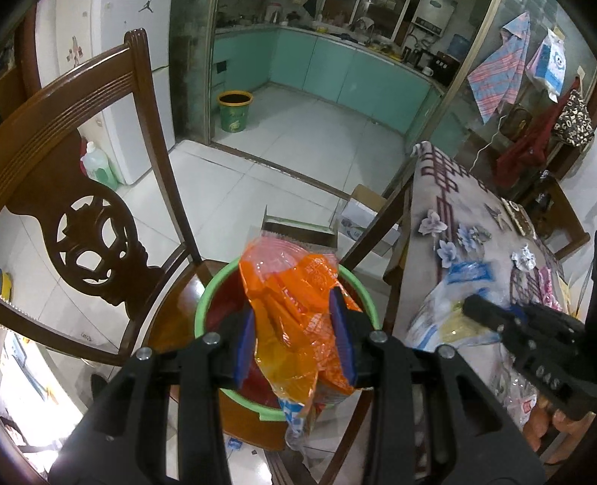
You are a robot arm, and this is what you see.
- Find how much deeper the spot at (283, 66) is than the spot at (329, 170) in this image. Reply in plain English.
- Looks like 0.5m.
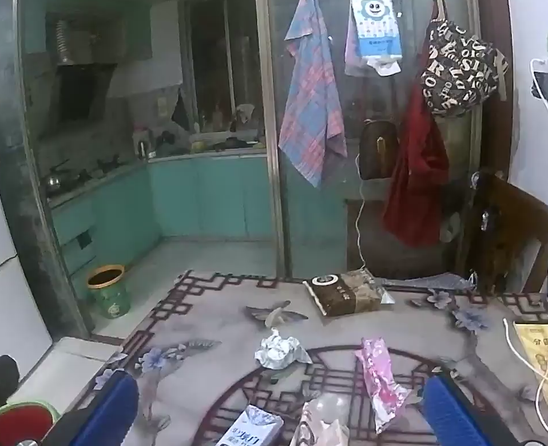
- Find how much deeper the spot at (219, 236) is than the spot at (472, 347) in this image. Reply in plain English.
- Looks like 2.4m.
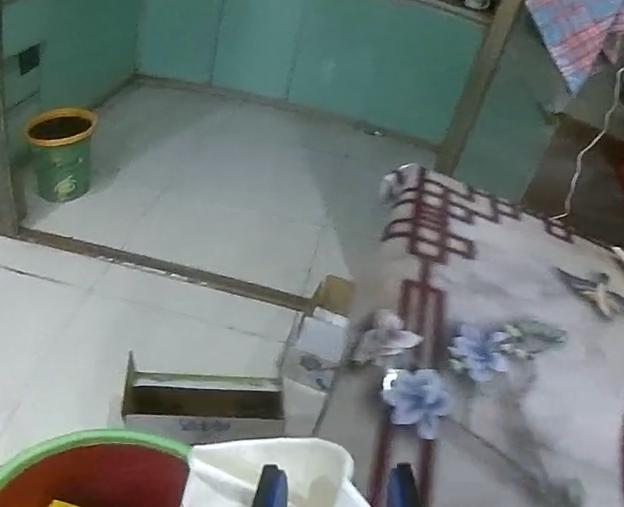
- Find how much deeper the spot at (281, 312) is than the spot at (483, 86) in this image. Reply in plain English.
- Looks like 0.4m.
